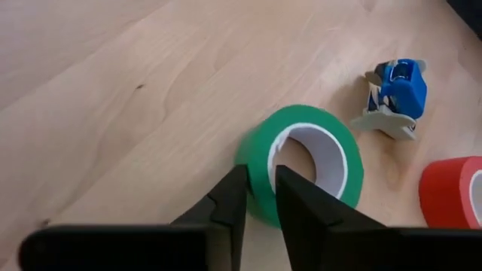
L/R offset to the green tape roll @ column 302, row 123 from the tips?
About 1.6cm right, I think.

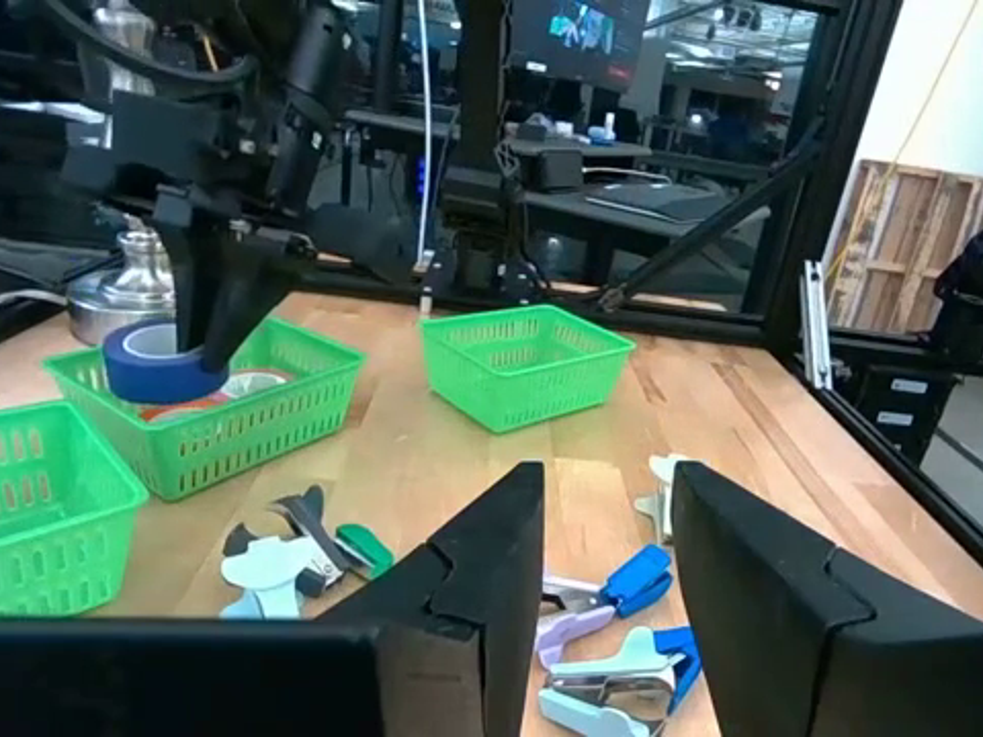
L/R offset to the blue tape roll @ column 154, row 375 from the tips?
About 22.0cm left, I think.

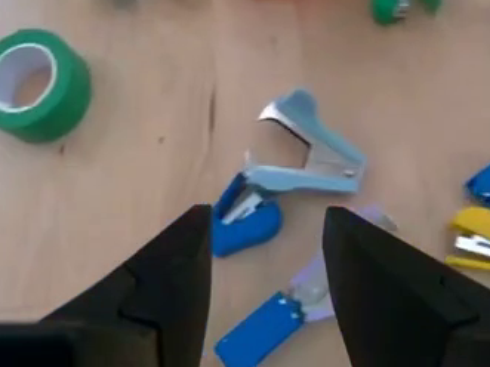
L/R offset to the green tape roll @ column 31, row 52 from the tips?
About 12.2cm left, I think.

